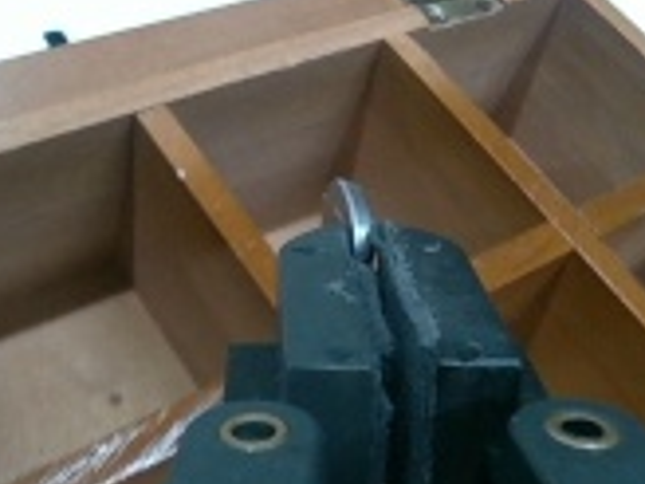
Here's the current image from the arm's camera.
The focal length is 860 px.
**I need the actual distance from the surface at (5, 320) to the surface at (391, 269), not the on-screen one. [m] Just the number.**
0.115

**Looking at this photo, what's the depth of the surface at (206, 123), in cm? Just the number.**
17.8

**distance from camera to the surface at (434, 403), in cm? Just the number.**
7.9

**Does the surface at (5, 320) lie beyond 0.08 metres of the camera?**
yes

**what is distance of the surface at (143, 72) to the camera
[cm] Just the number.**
17.2

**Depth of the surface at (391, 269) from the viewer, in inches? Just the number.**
3.8

